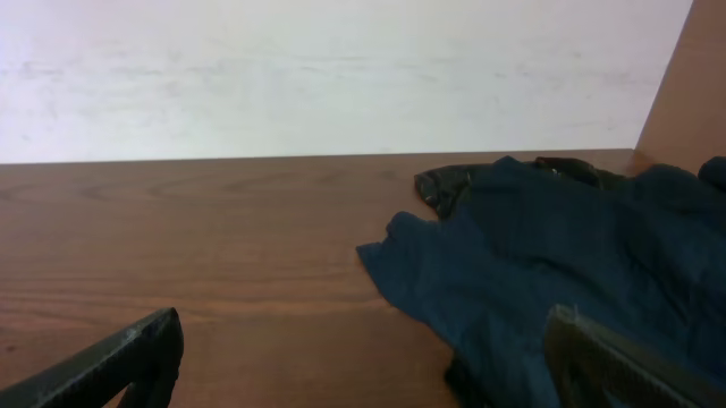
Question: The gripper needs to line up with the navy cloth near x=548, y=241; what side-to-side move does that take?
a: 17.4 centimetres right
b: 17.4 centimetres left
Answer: a

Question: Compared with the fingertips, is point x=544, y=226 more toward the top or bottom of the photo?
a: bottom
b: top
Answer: b

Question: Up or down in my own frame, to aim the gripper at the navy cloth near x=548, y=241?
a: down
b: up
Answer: a

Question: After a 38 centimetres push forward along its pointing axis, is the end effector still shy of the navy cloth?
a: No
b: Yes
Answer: a

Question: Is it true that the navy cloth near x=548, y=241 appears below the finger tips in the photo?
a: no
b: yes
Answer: a

